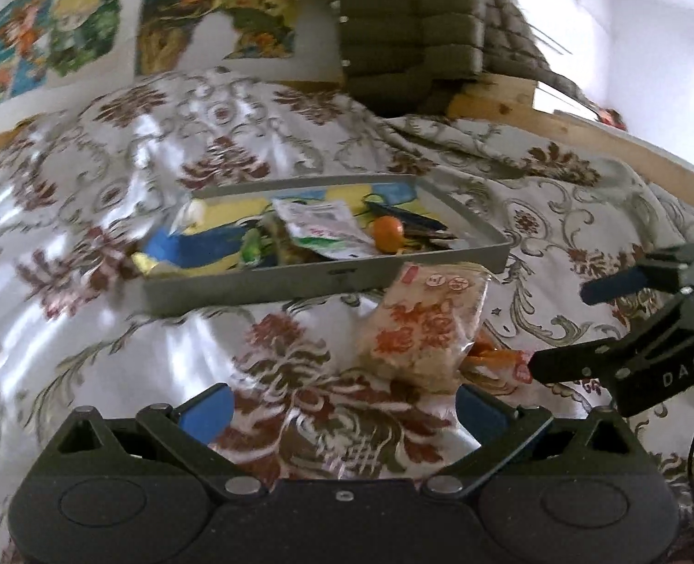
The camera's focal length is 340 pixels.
**Question:** Where along the depth axis is point (101, 375), counting from the camera?
**Answer:** The distance from the camera to point (101, 375) is 170 mm.

**Question:** Where along the depth axis is point (435, 430), counting from the camera?
**Answer:** The distance from the camera to point (435, 430) is 183 mm.

**Question:** Where along the depth axis is point (542, 338), counting from the camera?
**Answer:** The distance from the camera to point (542, 338) is 268 mm.

